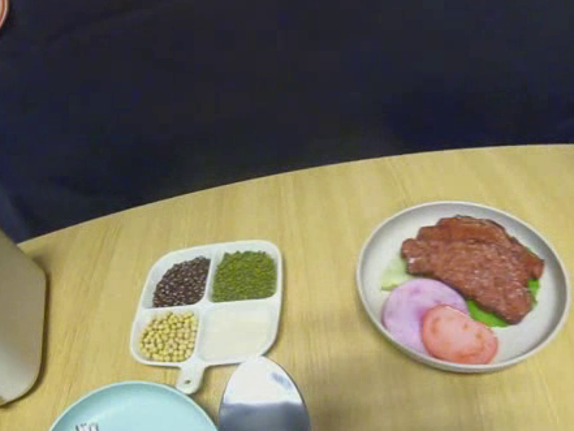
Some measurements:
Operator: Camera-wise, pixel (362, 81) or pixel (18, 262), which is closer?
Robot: pixel (18, 262)
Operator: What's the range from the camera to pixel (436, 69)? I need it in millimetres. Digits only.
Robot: 553
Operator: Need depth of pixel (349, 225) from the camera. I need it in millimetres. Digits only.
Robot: 505
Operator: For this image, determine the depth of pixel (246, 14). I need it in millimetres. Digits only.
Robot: 511
